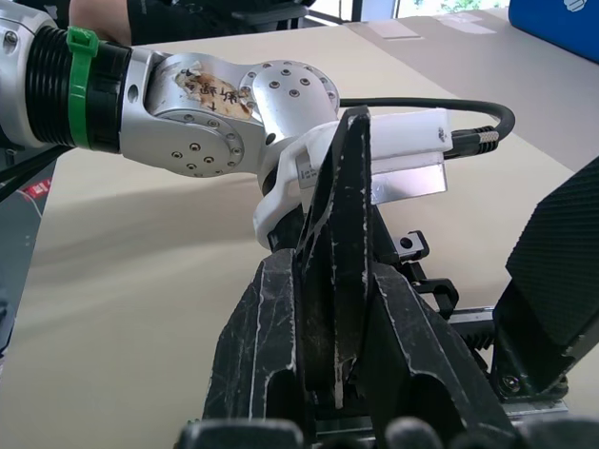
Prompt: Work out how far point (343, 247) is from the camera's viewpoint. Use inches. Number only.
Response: 2.8

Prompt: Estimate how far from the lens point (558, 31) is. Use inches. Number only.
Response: 19.2

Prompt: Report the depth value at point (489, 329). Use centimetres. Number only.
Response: 13.4

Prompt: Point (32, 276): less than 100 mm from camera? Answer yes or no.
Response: no

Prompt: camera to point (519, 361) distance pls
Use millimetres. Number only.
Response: 118

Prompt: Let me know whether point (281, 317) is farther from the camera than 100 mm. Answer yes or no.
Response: no

